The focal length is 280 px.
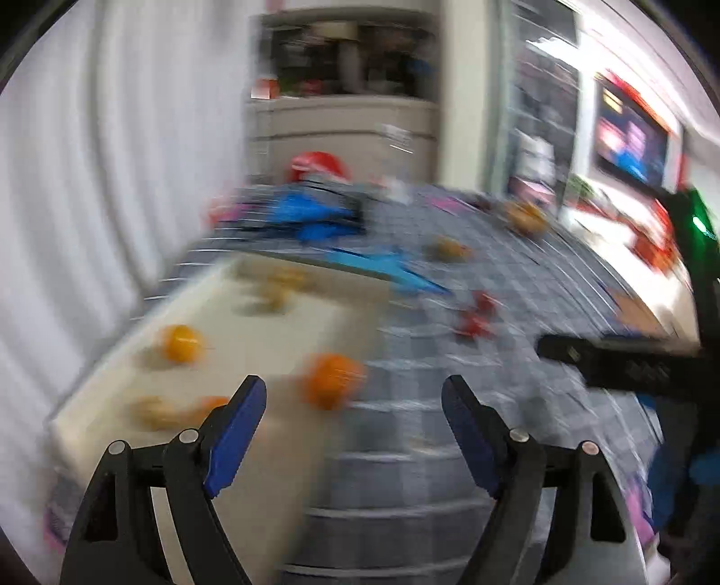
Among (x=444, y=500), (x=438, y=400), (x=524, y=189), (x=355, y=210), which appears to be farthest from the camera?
(x=524, y=189)

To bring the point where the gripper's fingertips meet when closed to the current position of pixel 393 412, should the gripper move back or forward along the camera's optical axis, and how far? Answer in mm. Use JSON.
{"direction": "forward", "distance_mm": 53}

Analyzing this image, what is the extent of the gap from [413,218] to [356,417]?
387mm

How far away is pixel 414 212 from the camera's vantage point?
497 mm

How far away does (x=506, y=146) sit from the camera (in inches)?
51.72

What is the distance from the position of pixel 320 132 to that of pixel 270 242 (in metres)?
1.31

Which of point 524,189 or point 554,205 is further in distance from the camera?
point 554,205

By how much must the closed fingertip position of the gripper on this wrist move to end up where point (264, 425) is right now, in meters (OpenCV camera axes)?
(-0.061, 0.046, 0.040)

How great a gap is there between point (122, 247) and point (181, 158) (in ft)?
1.34

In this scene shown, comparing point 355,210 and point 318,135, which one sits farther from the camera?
point 318,135

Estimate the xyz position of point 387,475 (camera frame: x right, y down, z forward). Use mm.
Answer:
(21, 104, 147)

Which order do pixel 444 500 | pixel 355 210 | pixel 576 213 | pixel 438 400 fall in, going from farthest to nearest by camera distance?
pixel 576 213, pixel 355 210, pixel 438 400, pixel 444 500

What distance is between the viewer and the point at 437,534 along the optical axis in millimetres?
113

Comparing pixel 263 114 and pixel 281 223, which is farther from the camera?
pixel 263 114

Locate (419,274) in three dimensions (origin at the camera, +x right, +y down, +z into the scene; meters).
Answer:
(0.078, -0.038, 0.321)

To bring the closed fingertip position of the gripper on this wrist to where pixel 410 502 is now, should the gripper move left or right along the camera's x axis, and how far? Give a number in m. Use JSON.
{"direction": "right", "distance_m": 0.034}

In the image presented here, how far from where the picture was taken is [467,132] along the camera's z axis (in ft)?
4.12

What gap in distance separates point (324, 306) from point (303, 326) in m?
0.03

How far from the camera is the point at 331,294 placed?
0.925 feet

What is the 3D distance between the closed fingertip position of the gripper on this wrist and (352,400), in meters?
0.07

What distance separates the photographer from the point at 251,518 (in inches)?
4.64

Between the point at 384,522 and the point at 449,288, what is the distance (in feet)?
0.81

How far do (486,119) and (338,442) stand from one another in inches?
68.58

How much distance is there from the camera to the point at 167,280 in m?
0.31

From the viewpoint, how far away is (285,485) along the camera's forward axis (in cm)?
13.8

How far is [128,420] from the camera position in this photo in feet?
0.50

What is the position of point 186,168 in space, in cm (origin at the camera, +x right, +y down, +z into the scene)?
(-58.5, -48.6, 74.9)
